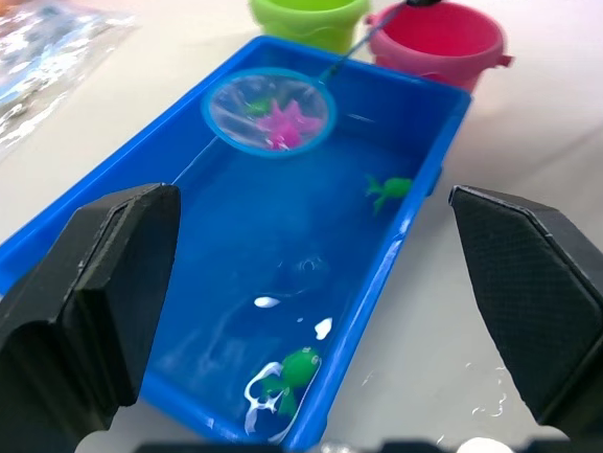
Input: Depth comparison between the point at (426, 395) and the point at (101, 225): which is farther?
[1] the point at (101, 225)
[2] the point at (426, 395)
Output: 2
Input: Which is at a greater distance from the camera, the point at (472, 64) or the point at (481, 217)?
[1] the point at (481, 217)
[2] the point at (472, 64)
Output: 2
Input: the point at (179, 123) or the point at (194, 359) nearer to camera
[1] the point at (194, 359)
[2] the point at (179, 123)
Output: 1
